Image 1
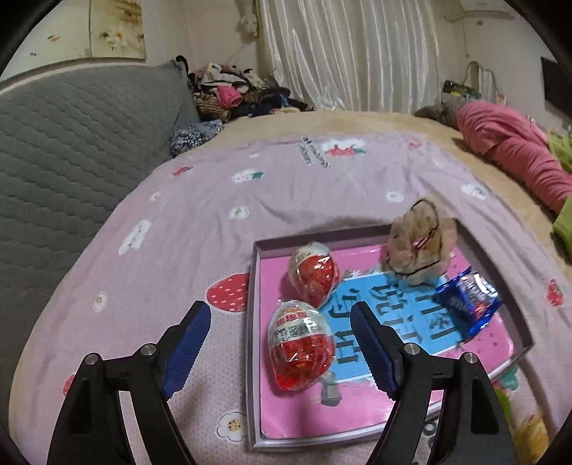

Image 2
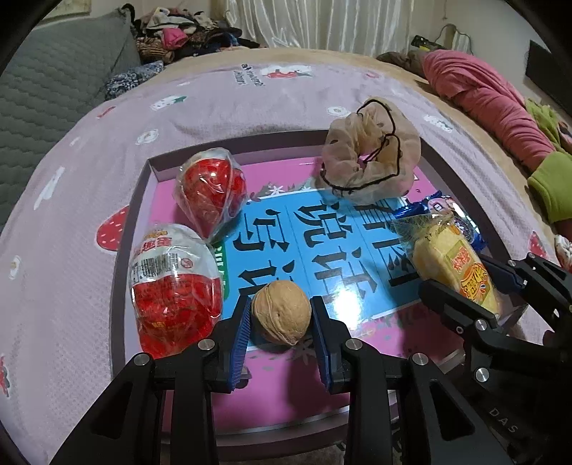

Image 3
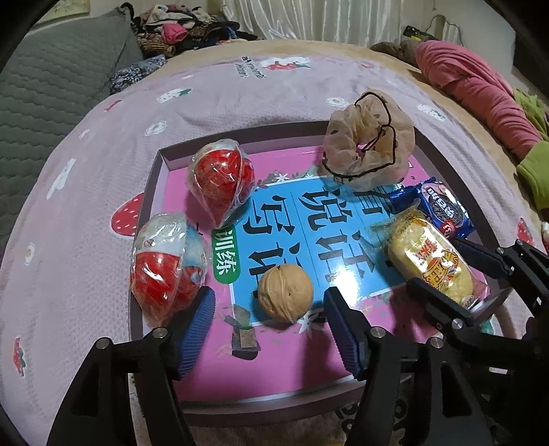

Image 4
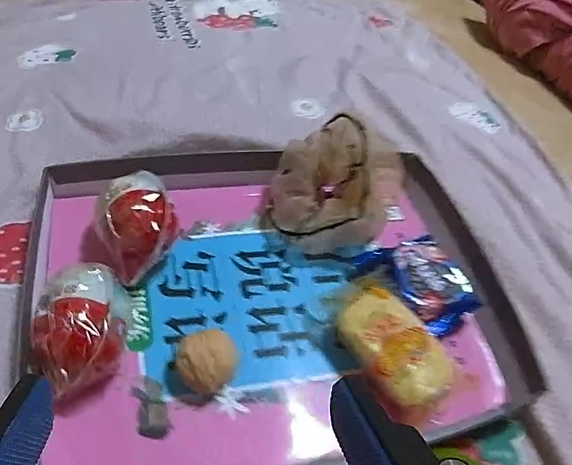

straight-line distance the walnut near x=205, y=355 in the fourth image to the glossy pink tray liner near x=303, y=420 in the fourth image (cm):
7
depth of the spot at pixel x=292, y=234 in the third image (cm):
16
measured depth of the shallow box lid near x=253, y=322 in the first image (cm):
20
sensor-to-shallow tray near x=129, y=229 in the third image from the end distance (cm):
14
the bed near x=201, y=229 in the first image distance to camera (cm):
35
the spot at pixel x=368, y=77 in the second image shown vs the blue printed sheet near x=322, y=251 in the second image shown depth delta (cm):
30
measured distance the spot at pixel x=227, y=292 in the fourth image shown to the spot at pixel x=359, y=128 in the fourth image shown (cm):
15
